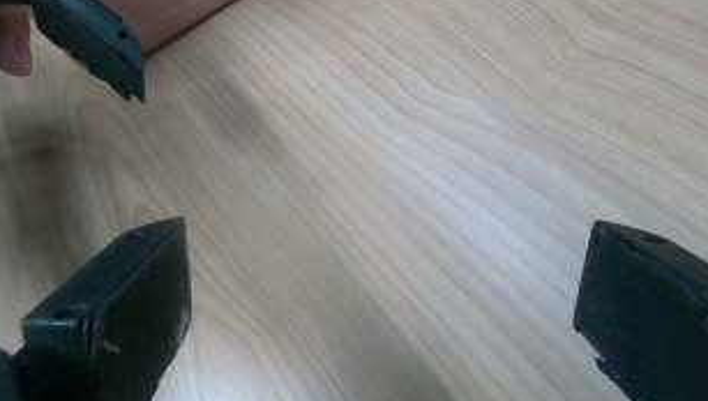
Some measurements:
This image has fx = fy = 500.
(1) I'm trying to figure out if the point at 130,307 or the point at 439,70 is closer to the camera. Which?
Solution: the point at 130,307
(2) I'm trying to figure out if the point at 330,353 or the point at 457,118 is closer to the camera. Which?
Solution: the point at 330,353
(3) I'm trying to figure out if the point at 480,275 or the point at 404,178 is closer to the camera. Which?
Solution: the point at 480,275
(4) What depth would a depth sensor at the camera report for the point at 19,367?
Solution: about 2.4 inches
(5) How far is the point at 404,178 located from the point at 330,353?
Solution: about 2.7 inches
